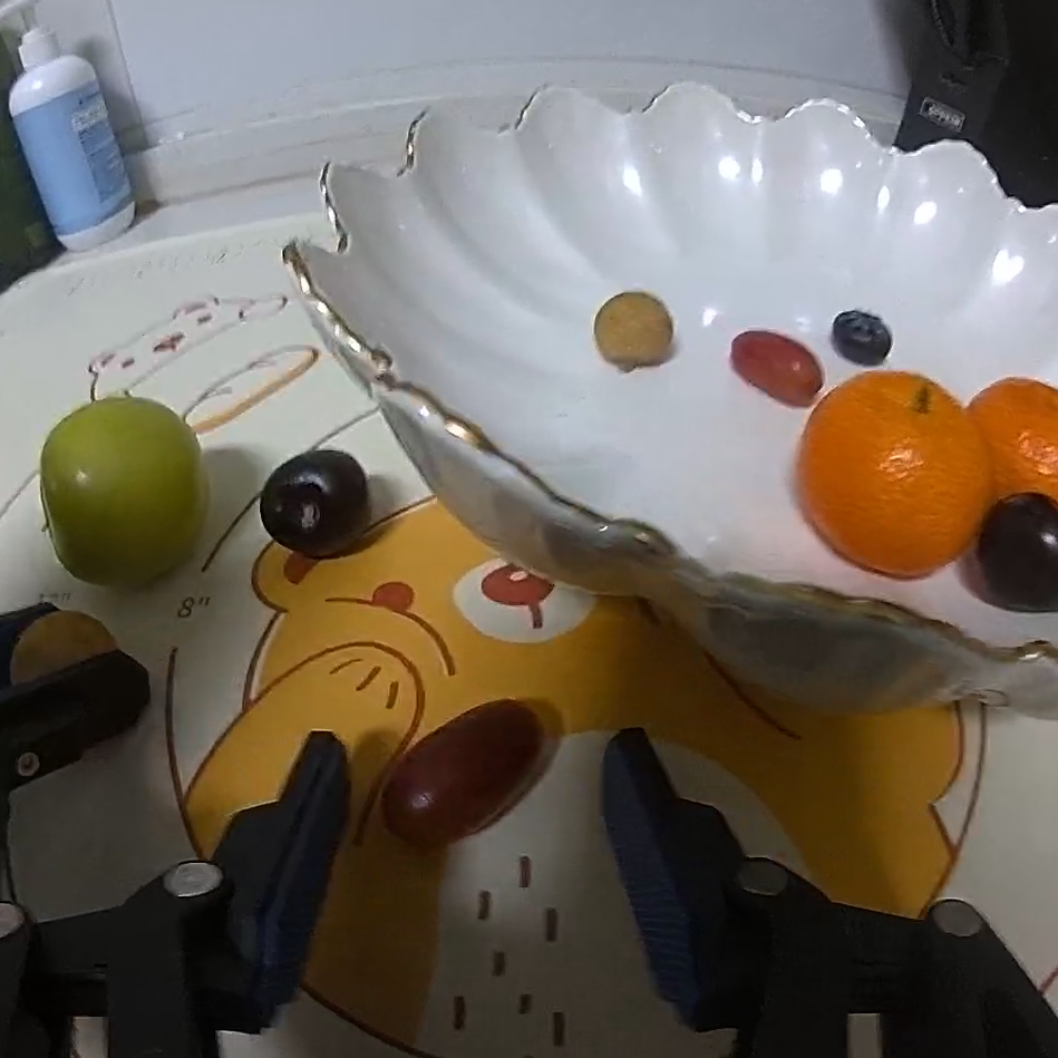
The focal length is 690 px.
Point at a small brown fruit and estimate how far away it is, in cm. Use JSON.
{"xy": [632, 329], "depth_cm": 18.6}
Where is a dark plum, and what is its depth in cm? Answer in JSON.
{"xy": [1030, 549], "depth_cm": 11.0}
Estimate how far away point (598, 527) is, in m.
0.09
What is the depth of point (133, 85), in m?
0.34
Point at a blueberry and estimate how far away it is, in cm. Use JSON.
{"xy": [862, 335], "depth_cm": 18.7}
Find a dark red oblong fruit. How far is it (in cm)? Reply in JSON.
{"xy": [460, 773], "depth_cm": 11.5}
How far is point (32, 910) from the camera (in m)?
0.11
